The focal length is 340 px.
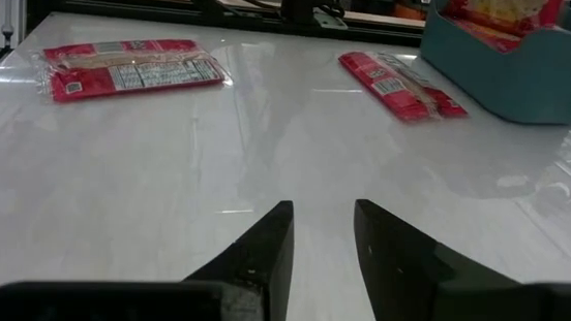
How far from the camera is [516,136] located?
399mm

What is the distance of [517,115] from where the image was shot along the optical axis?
0.41m

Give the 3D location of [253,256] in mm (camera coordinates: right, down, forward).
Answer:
(-6, 19, 68)

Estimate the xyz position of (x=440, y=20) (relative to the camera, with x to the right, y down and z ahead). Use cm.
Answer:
(23.2, -21.1, 49.4)

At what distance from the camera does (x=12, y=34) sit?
0.37 m

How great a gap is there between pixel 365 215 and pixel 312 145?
227 millimetres

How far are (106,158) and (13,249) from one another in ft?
0.28

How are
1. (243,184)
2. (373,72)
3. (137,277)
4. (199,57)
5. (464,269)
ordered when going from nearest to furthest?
(464,269), (137,277), (243,184), (199,57), (373,72)

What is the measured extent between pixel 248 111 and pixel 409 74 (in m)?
0.24

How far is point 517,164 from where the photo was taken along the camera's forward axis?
1.157 ft

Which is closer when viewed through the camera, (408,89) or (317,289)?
(317,289)

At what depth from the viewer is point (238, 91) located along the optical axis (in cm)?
36.9

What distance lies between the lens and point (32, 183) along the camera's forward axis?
0.746 feet

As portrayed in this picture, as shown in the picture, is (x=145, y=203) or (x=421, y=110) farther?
(x=421, y=110)

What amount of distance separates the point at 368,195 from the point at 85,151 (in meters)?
0.23

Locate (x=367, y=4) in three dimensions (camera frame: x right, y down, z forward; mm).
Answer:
(655, -1245, 2632)

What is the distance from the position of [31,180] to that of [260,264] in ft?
0.77

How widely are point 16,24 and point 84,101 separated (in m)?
0.17

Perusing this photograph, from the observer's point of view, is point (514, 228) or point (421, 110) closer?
point (514, 228)

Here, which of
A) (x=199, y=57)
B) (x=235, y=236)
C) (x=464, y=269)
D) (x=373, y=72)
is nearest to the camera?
(x=464, y=269)

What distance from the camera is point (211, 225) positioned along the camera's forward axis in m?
0.23

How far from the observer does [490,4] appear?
452 millimetres

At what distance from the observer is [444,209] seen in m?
0.28
